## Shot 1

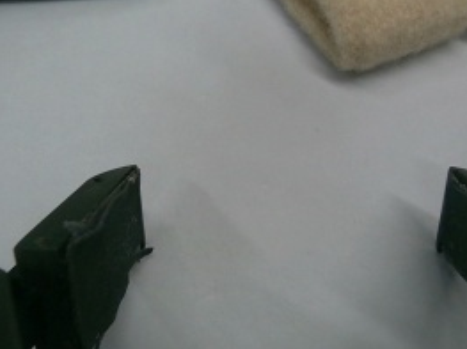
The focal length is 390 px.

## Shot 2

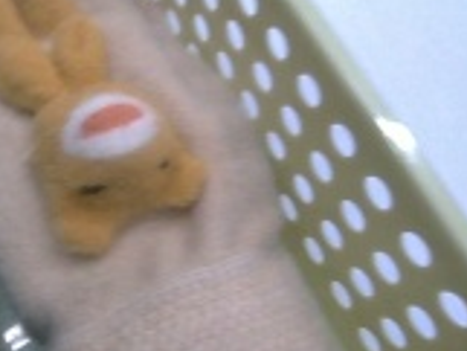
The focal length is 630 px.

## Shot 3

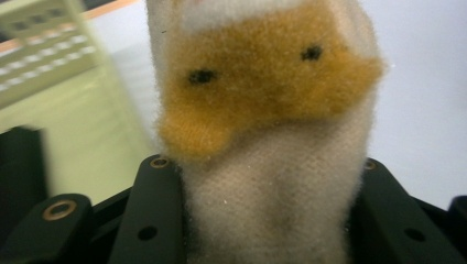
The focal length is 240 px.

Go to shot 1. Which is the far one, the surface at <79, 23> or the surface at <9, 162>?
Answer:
The surface at <79, 23>.
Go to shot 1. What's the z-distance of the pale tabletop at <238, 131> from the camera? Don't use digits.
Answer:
Twelve centimetres.
